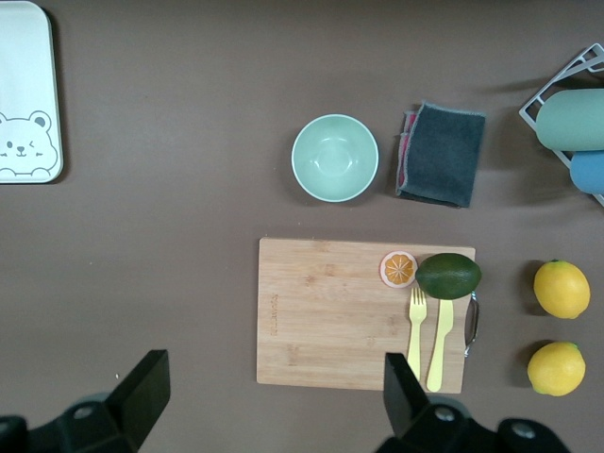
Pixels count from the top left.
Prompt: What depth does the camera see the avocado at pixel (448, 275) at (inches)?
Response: 19.6 inches.

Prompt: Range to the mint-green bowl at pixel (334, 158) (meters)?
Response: 0.548 meters.

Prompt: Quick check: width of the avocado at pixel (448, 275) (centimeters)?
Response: 8.8 centimeters.

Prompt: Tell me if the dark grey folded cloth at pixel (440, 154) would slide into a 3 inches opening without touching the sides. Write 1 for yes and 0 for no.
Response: 0

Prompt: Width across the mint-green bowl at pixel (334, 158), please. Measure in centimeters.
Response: 12.5 centimeters.

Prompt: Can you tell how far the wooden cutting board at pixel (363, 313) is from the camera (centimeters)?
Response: 57.1 centimeters.

